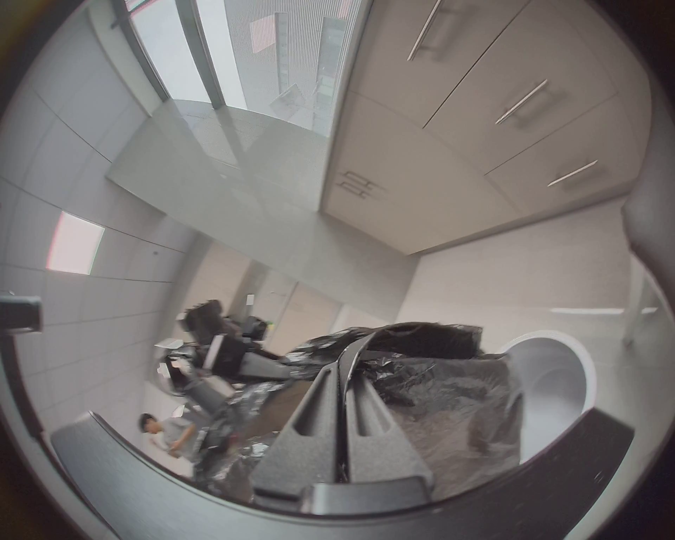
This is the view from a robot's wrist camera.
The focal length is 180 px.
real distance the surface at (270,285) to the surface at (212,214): 152 centimeters.
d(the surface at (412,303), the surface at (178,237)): 264 centimeters.
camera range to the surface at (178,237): 181 centimeters.
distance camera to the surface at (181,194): 91 centimeters.
